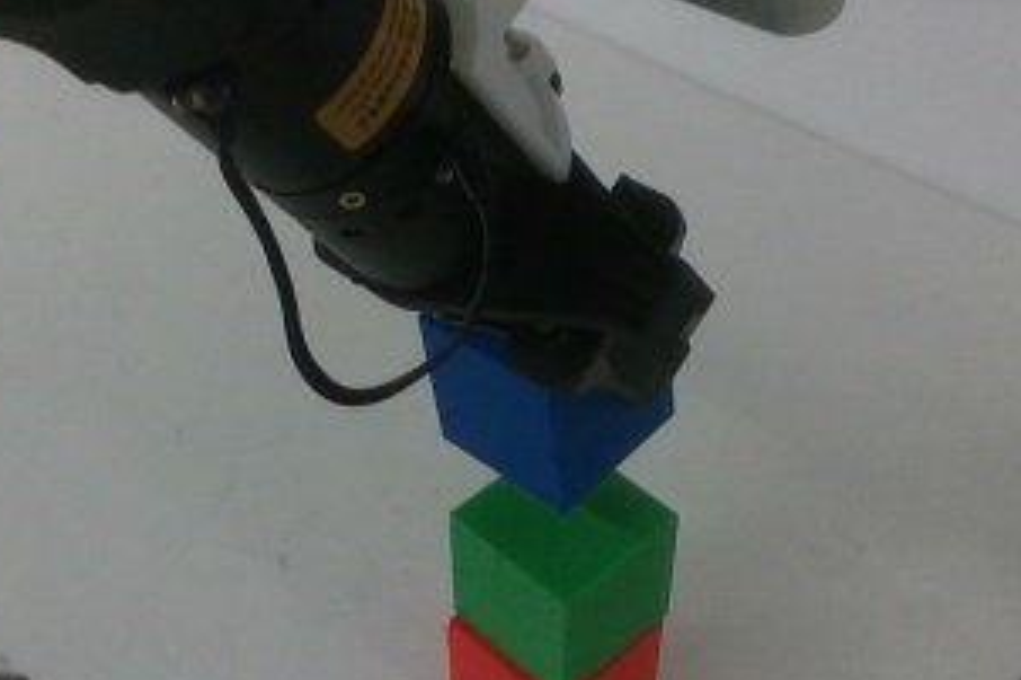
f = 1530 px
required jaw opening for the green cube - 7 centimeters
